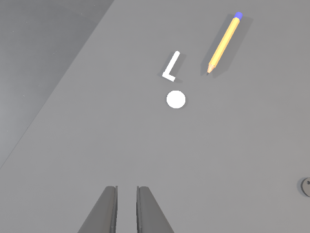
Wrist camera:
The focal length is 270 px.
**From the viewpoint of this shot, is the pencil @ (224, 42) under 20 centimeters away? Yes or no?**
no

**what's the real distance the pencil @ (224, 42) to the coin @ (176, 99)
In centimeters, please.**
approximately 10 centimeters

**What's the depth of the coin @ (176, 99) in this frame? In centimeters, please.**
approximately 33 centimeters

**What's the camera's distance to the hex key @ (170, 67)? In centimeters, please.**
approximately 34 centimeters

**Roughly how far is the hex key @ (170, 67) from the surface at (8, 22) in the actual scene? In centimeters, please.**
approximately 97 centimeters

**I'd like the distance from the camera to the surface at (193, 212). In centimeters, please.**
approximately 30 centimeters

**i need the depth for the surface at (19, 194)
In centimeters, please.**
approximately 30 centimeters

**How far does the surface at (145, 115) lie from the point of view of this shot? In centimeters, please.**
approximately 33 centimeters

